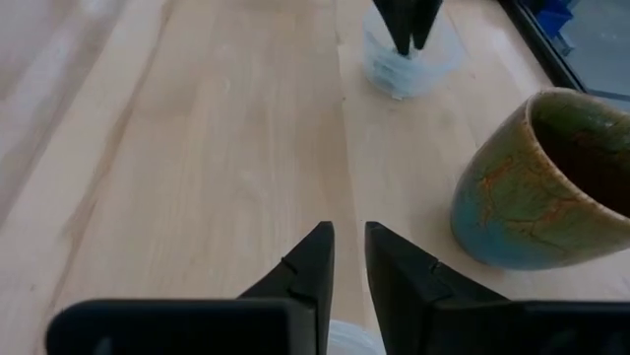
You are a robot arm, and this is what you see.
### Let me check the distance from the surface at [475, 137] to the surface at [337, 300]. Answer in centimeters.
23.1 cm

### The surface at [475, 137] is how far from the camera? Answer in centimeters.
33.5 cm

### Measure how far the surface at [463, 186] and the surface at [605, 187] are from each other. Answer in centimeters.
8.9 cm

### Is the surface at [337, 300] nearer to the point the photo was taken from than the surface at [380, 126]? Return a boolean.
True

### Check whether the surface at [81, 86] lies at a greater depth than the surface at [463, 186]. Return a boolean.
True

